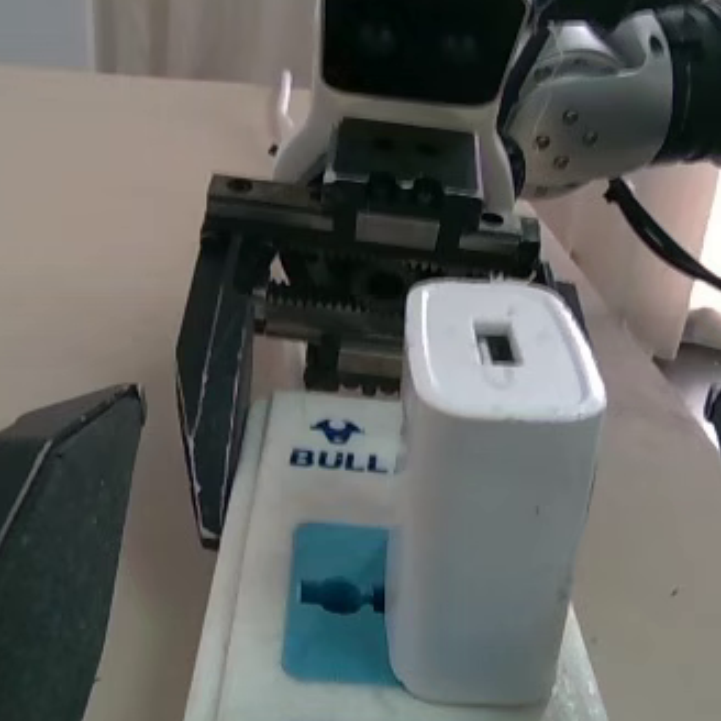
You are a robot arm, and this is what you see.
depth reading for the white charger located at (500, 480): 0.107 m
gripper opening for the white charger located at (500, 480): 0.024 m
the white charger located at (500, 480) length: 0.061 m
